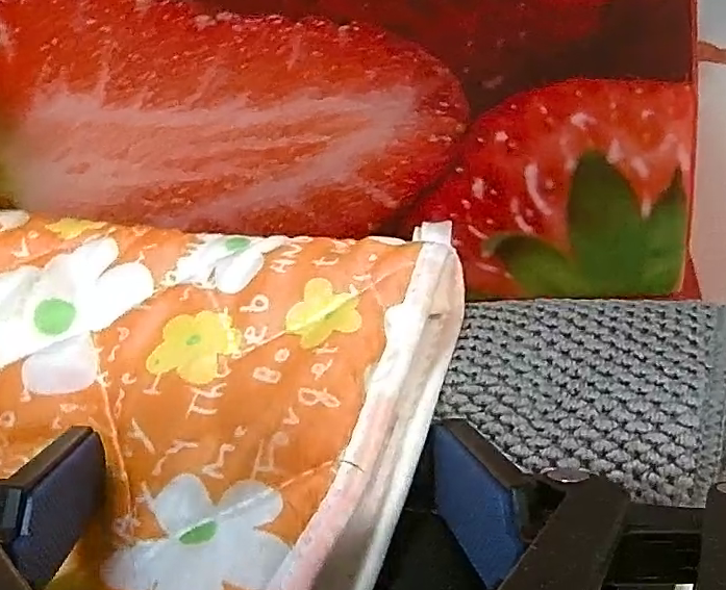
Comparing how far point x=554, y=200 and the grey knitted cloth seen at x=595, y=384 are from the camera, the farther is point x=554, y=200.
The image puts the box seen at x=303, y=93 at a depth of nineteen centimetres.
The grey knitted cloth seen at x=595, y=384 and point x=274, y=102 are eleven centimetres apart.
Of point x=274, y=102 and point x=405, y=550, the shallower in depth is point x=405, y=550.
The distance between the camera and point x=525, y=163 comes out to nineteen centimetres.
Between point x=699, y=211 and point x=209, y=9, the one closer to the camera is point x=209, y=9.
